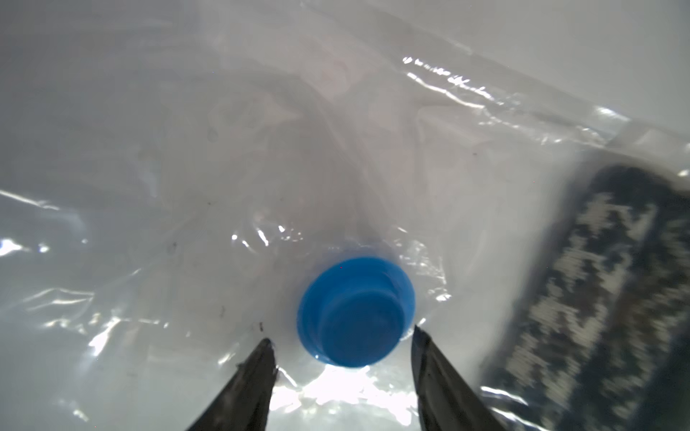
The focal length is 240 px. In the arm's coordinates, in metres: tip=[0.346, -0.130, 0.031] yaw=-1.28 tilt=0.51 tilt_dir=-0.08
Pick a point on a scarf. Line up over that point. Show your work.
Scarf: at (597, 298)
Where the gripper would land: (343, 347)
Gap right in the image ≈ 0.115 m
Gap up in the image ≈ 0.012 m
Image right, in the arm's axes = (cos(yaw), sin(yaw)) = (cos(-1.28), sin(-1.28)) = (0.287, -0.958)
Image up, in the arm's axes = (-sin(yaw), cos(yaw)) = (0.958, 0.287)
Move = gap right × image right + gap up × image up = 0.115 × (0.287, -0.958) + 0.012 × (0.958, 0.287) = (0.045, -0.107) m
Target = tip + move = (0.346, -0.130) + (0.045, -0.107) = (0.391, -0.237) m
Distance to move = √(0.045² + (-0.107)²) = 0.116 m
Lined up before the move (within 0.02 m)? 0.116 ≥ 0.02, so no
